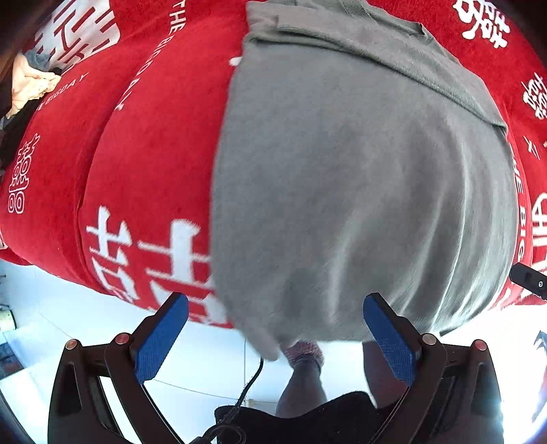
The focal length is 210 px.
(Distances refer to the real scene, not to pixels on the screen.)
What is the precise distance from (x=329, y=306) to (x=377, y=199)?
9.1 cm

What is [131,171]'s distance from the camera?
0.175 metres

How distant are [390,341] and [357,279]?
0.083 m

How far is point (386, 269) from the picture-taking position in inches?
5.99

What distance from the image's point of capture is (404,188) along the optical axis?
0.148 meters

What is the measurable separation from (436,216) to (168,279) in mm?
252

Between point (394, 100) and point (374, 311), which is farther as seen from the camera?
point (394, 100)

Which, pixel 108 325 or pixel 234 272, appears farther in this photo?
pixel 108 325

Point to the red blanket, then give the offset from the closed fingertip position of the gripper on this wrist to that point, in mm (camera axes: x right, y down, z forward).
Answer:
(150, 164), offset (-120, -102, 42)

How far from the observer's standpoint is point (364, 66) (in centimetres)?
14.7

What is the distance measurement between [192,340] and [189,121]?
781 mm

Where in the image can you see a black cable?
(251, 383)

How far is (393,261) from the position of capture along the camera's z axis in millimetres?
151

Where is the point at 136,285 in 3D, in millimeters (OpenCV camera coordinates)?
(-150, 57, 190)

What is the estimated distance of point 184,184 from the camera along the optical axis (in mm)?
168

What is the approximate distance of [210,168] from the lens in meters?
0.167

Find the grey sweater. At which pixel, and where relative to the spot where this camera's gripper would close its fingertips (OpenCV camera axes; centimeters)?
(359, 191), offset (6.3, -6.6, 1.5)

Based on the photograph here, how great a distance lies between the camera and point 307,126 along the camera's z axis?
0.147m

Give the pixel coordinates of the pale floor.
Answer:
[85,328]

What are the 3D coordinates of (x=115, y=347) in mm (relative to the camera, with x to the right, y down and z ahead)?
(-67, 48, 60)

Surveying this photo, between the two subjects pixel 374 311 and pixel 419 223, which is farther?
pixel 419 223
